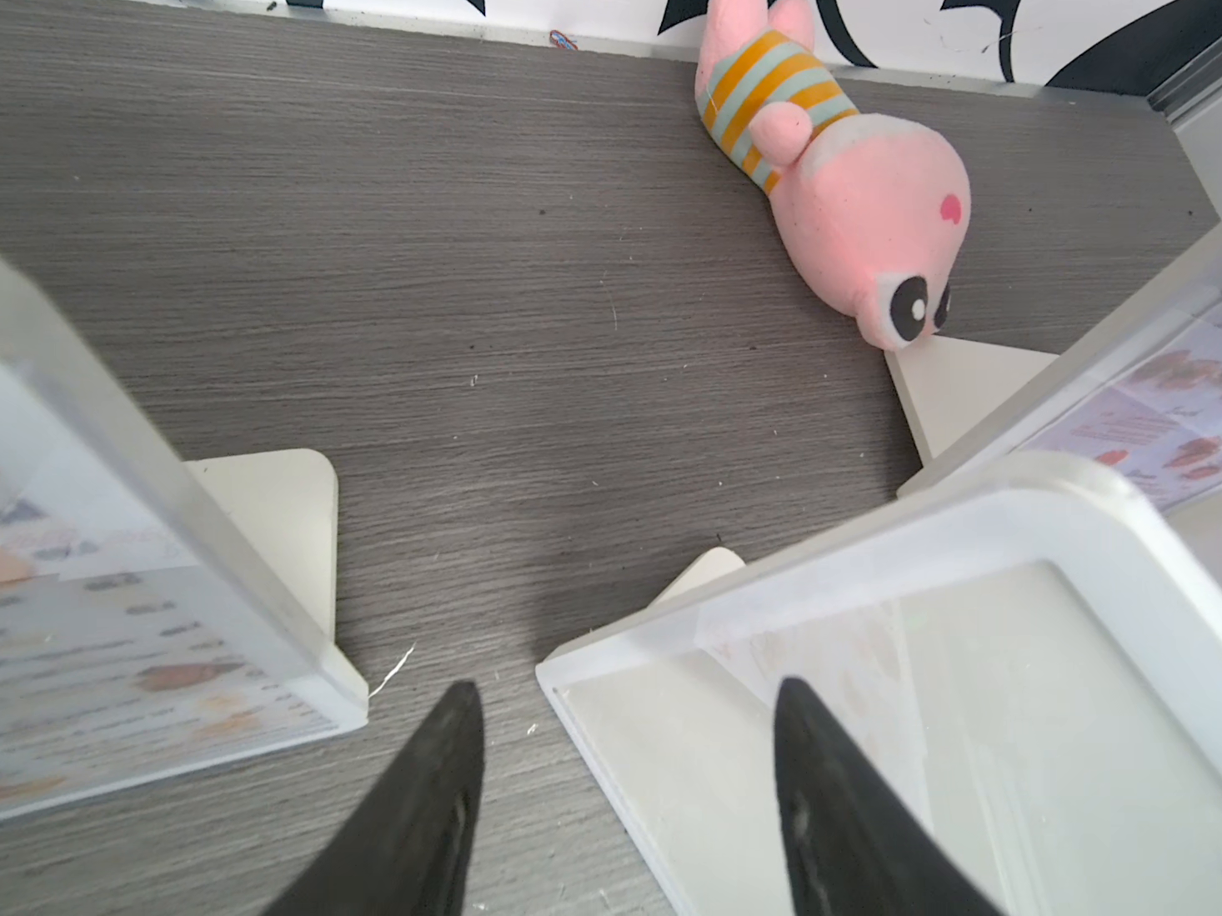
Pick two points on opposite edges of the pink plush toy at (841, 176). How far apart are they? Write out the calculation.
Real span ≈ 18.3 cm
Opposite edges: (703, 38), (947, 283)
Span in pixels = √((947 − 703)² + (283 − 38)²) = 346 px
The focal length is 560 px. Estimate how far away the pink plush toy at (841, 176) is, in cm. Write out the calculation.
Depth = focal length × real span ÷ span in pixels = 560 × 18.3 ÷ 346 = 29.6 cm
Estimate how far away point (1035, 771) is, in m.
0.09
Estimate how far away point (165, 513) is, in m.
0.08
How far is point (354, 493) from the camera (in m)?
0.24
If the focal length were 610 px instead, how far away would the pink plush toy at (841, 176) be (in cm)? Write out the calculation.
Depth = focal length × real span ÷ span in pixels = 610 × 18.3 ÷ 346 = 32.3 cm
